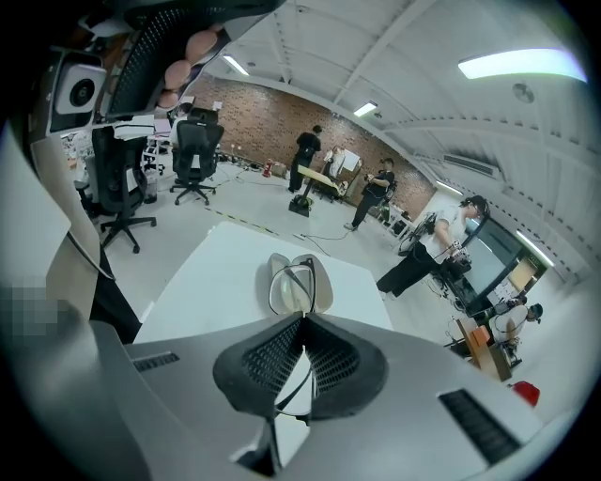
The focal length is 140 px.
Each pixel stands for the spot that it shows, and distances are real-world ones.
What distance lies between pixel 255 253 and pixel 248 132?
4.954 metres

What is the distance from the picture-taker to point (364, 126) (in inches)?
133.04

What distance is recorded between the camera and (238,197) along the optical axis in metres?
2.129

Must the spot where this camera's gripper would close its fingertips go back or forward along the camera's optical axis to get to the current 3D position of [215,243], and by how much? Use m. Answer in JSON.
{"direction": "forward", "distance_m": 0.239}

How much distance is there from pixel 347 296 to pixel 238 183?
2.897m

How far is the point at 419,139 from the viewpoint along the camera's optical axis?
2.593 metres

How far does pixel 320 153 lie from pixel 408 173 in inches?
124.25

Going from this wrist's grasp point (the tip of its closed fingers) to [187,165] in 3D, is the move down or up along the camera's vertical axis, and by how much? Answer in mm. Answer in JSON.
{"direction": "up", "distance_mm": 942}

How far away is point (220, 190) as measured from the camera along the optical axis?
2.066m

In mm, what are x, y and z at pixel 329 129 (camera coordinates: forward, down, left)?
(3531, -3432, -727)

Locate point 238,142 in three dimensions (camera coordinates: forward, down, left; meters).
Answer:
(3.681, -3.210, 2.074)

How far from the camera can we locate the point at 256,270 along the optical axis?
343 mm

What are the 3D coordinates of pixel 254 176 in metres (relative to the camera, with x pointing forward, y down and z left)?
(3.182, -1.668, 1.246)

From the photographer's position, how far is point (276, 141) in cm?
373.2

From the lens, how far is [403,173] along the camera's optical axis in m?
4.062

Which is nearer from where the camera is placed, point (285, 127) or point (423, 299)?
point (423, 299)

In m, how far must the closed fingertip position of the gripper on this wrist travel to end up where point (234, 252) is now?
0.307

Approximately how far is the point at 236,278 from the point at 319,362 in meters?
0.277

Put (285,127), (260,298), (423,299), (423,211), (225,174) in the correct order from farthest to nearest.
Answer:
(423,211)
(285,127)
(225,174)
(423,299)
(260,298)

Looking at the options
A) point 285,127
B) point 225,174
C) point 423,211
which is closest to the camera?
point 225,174

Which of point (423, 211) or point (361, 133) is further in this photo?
point (423, 211)

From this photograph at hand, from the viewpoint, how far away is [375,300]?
436 millimetres

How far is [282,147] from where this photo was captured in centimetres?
382.2

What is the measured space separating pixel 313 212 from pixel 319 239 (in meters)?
0.893

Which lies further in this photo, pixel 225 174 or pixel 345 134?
pixel 345 134

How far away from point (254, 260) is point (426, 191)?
6.594m

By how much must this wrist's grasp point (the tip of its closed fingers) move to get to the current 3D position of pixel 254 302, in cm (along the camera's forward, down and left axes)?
(17.2, 7.2, 10.0)
